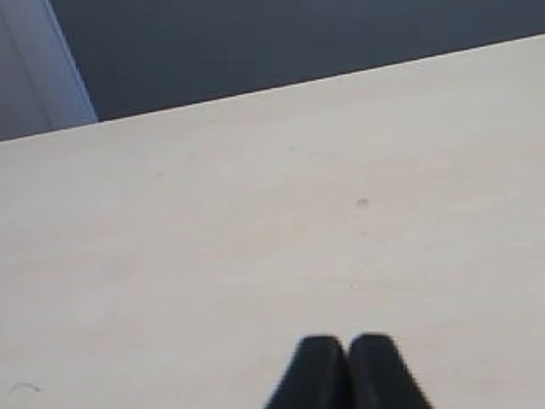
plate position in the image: Not in this picture
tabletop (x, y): (306,247)
